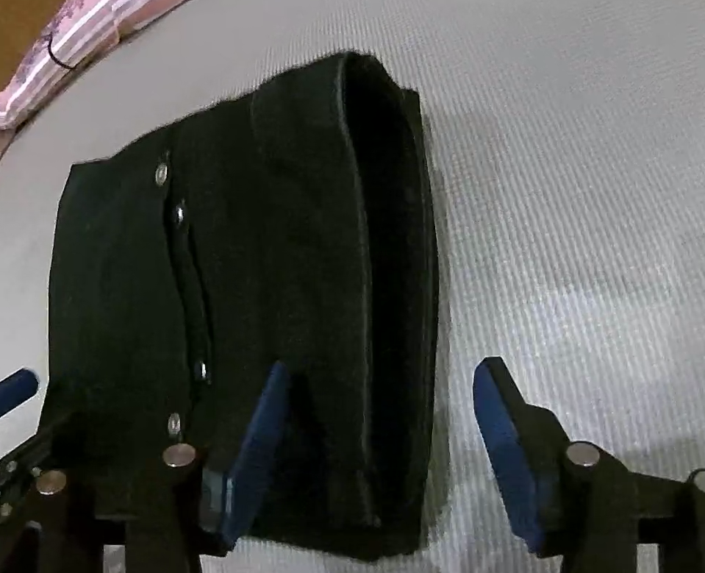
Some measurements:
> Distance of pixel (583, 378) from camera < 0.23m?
yep
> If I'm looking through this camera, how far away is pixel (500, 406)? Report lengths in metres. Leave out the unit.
0.096
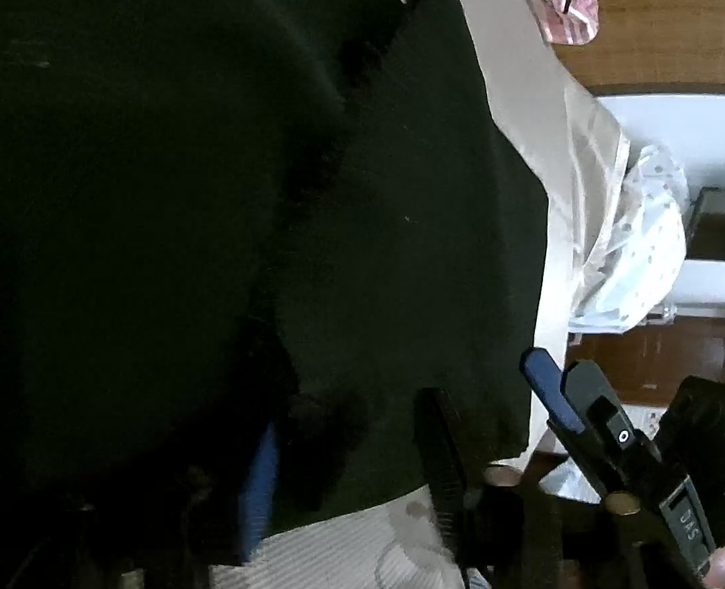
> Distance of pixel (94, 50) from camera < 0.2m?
yep
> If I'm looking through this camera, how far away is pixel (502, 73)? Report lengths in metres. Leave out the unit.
0.314
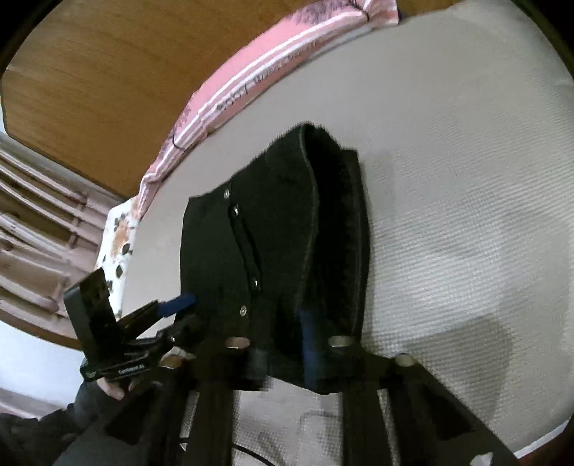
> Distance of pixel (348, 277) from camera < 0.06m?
nope
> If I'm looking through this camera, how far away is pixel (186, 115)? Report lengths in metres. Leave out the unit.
0.490
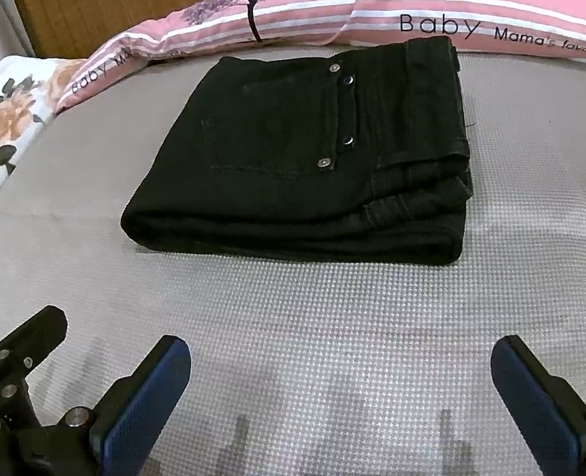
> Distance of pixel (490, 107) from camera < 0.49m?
yep
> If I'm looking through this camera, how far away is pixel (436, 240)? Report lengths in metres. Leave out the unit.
0.206
